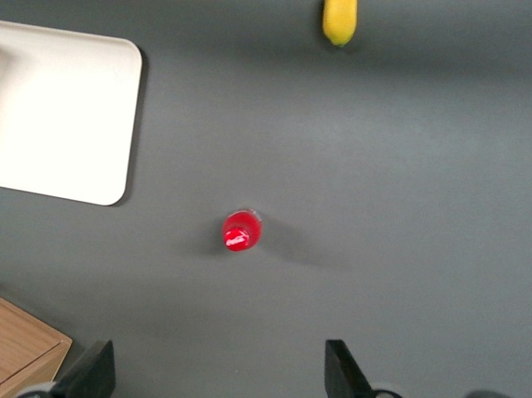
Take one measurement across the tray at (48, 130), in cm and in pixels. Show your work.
Physical size ≈ 27.0 cm
Edge pixels: (17, 189), (41, 27)
Apparent size = √((41 - 17)² + (189 - 27)²) = 164 px
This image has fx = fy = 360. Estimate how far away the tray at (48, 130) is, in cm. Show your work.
Distance = focal length · physical size / apparent size = 360 · 27.0 / 164 = 59.3 cm
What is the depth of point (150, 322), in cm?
61.2
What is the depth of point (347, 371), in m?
0.113
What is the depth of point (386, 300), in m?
0.580
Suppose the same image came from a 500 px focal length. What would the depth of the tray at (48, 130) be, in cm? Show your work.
Distance = focal length · physical size / apparent size = 500 · 27.0 / 164 = 82.3 cm
